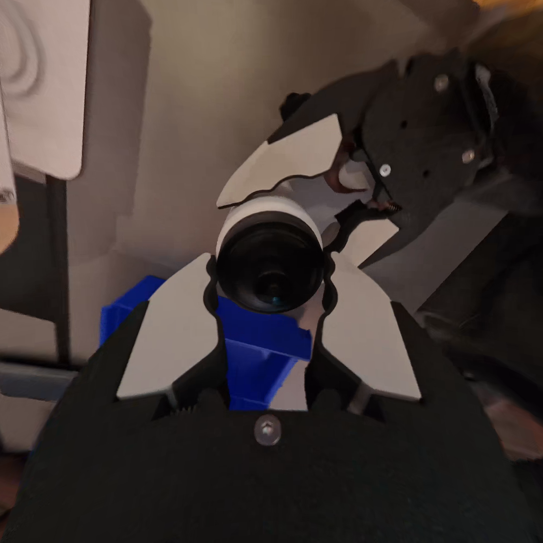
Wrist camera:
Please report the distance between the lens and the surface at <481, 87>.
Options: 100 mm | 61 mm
100 mm
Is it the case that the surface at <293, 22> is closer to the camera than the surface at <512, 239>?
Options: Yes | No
Yes
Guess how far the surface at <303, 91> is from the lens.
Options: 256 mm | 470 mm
256 mm
